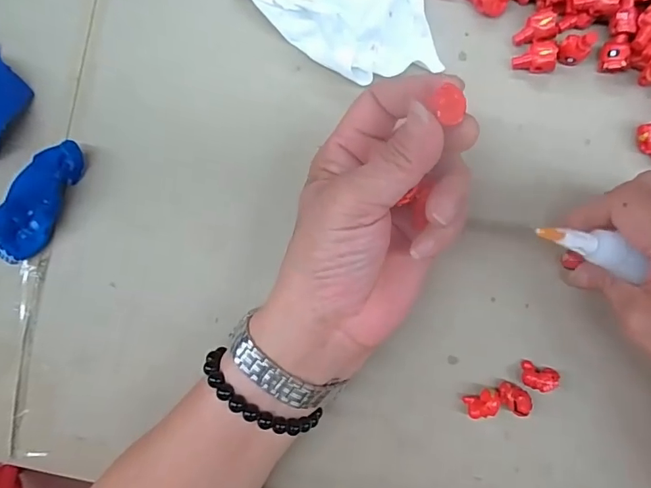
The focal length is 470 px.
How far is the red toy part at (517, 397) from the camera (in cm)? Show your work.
Opposite edges: (497, 385), (532, 410)
Physical size: about 2.4 cm
Size in pixels = sqrt((532 - 497)^2 + (410 - 385)^2) = 43 px
Depth = focal length * physical size / size in pixels = 470 * 2.4 / 43 = 26.2 cm
